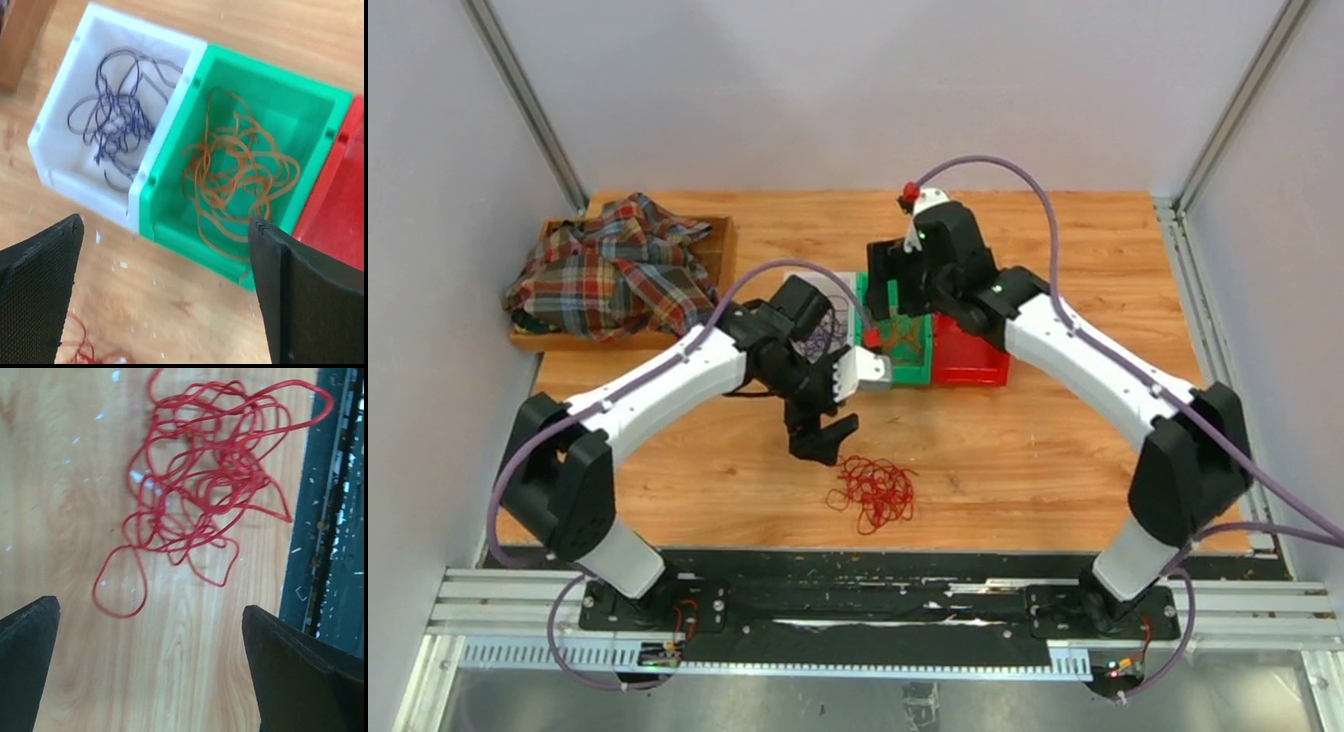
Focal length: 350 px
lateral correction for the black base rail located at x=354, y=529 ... Right
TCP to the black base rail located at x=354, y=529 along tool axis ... 120 millimetres
